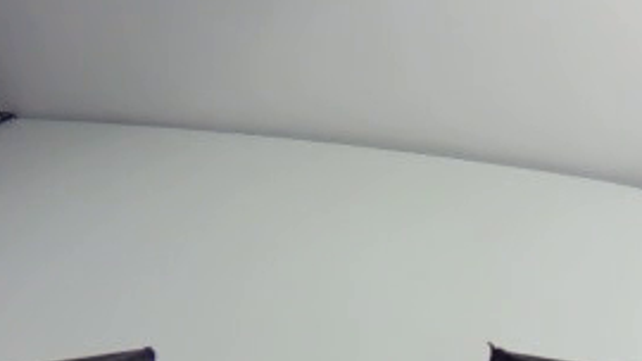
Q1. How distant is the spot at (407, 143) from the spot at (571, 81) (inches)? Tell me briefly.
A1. About 10.2 inches, straight-line.

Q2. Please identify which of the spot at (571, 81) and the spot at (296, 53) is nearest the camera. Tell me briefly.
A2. The nearer one is the spot at (571, 81).

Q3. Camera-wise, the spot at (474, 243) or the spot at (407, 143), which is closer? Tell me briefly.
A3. Looks like the spot at (474, 243).

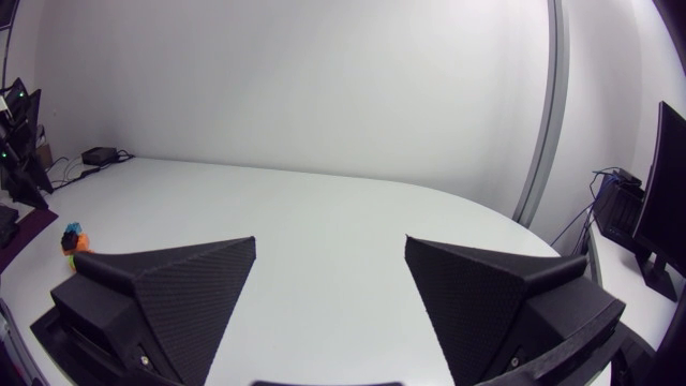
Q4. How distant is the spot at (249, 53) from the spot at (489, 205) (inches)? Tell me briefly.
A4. About 40.4 inches, straight-line.

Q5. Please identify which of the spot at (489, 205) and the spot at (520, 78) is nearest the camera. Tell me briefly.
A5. The nearer one is the spot at (520, 78).

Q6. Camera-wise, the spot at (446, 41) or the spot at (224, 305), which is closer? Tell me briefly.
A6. Looks like the spot at (224, 305).

